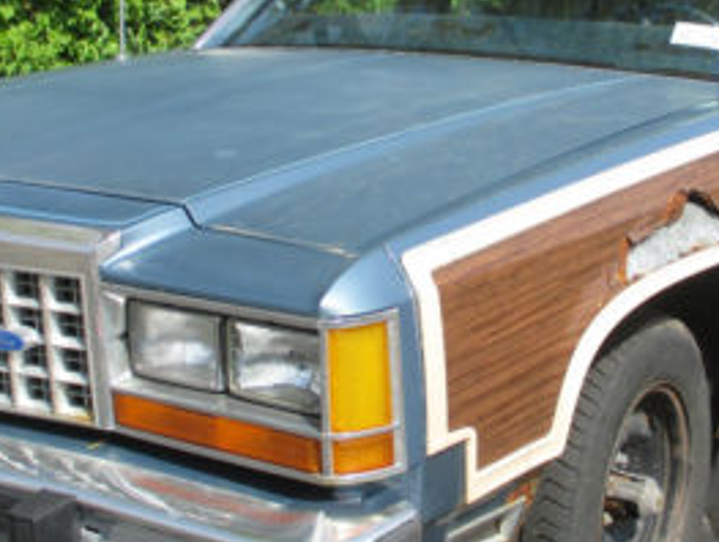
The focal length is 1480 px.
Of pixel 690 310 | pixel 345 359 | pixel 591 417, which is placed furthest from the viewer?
pixel 690 310

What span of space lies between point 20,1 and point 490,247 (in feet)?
23.9

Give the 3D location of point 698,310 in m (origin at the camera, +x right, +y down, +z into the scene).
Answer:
(0.76, 0.09, 3.30)

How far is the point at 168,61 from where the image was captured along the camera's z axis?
13.2 ft

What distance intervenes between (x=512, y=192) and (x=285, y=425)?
61cm

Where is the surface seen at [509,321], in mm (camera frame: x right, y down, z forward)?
(253, 84, 2489)

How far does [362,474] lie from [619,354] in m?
0.74

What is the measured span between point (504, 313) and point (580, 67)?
52.3 inches

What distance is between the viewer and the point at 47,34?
9212 millimetres

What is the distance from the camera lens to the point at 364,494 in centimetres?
231

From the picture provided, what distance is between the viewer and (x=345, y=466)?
2279 millimetres

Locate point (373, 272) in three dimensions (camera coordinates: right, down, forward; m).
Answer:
(0.02, 0.00, 2.28)

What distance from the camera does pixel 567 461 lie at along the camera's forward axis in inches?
106

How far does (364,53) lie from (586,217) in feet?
4.55

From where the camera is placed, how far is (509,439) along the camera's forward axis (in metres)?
2.51

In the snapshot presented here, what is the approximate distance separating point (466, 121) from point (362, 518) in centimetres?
106

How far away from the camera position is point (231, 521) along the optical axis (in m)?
2.28

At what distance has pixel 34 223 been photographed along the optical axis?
2501mm

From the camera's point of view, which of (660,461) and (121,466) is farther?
(660,461)

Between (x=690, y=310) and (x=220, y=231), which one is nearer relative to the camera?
(x=220, y=231)

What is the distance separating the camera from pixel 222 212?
8.20ft

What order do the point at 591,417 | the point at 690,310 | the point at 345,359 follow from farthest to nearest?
the point at 690,310
the point at 591,417
the point at 345,359
